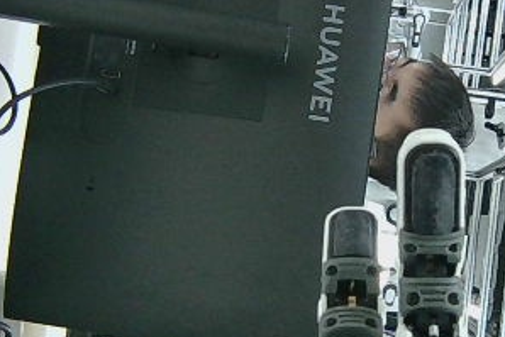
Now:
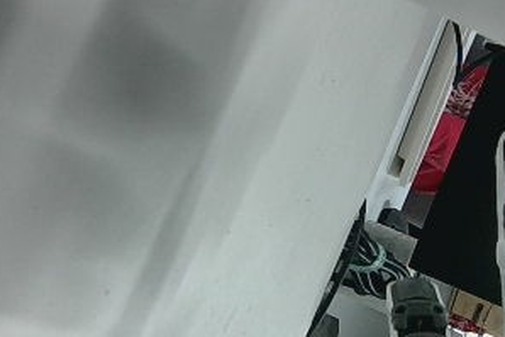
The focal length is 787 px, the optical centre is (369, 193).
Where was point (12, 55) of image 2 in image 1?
out of view
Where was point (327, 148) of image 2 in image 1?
out of view
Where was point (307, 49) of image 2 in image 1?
out of view
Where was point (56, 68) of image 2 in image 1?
out of view
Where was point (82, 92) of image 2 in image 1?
out of view
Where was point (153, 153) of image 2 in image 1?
out of view
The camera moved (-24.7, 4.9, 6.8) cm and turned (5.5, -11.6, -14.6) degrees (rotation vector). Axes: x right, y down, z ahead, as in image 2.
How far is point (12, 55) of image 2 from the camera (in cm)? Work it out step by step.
Match in image 1: out of view, so can't triangulate
Estimated depth ≈ 15.6 cm
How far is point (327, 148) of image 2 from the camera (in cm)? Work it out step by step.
Match in image 1: out of view, so can't triangulate
Estimated depth ≈ 38.9 cm
